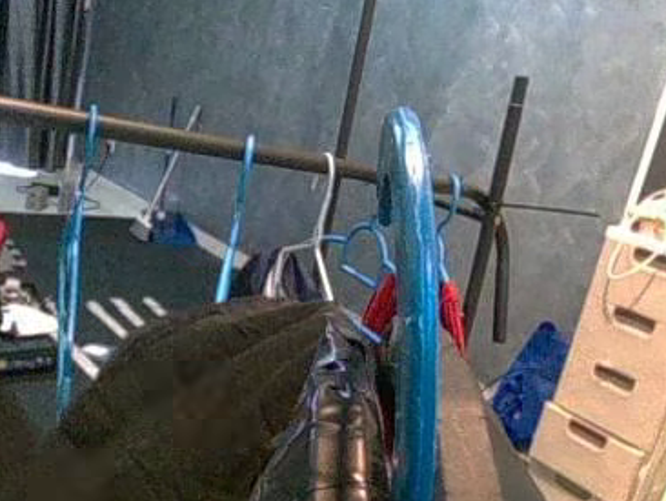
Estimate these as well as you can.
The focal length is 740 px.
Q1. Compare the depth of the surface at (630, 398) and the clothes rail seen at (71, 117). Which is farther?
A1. The surface at (630, 398).

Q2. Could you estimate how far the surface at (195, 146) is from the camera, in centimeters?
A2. 62.9 centimeters.

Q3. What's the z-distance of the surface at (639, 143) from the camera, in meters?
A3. 1.831 meters.

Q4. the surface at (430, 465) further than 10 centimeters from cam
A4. No.

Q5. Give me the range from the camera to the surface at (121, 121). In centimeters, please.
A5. 59.0 centimeters.

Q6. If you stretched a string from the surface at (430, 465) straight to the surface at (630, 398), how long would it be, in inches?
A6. 63.8 inches.

